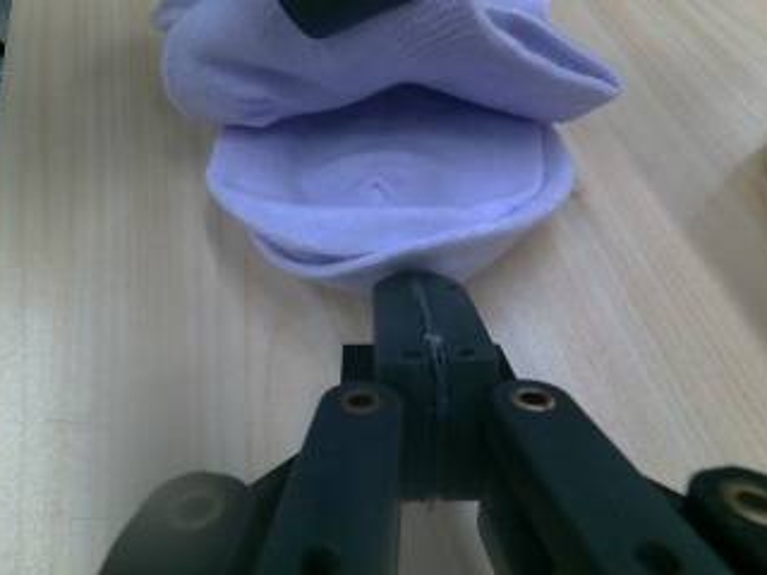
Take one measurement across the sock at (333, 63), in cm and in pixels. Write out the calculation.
Actual size ≈ 8.8 cm
Edges: (164, 63), (600, 63)
Size in pixels = 600 - 164 = 436 px
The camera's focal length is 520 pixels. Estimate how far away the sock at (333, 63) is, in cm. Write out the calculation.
Distance = focal length × actual size / size in pixels = 520 × 8.8 / 436 = 10.5 cm
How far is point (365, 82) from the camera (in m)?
0.11
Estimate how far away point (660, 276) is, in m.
0.12
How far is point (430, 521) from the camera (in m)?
0.10
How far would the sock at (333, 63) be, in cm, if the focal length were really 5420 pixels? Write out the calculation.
Distance = focal length × actual size / size in pixels = 5420 × 8.8 / 436 = 109.4 cm
